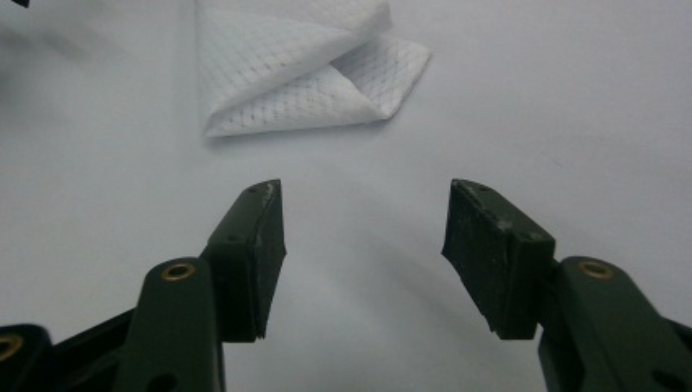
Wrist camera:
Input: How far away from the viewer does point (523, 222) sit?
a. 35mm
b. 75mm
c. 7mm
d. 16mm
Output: b.
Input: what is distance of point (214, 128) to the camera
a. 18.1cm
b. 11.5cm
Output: a.
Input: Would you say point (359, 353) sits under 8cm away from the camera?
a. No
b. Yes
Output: a.
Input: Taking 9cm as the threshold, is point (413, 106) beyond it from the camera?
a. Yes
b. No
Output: a.
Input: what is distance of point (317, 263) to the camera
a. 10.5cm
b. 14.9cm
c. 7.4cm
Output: b.
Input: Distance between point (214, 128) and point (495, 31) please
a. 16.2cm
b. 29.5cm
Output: a.
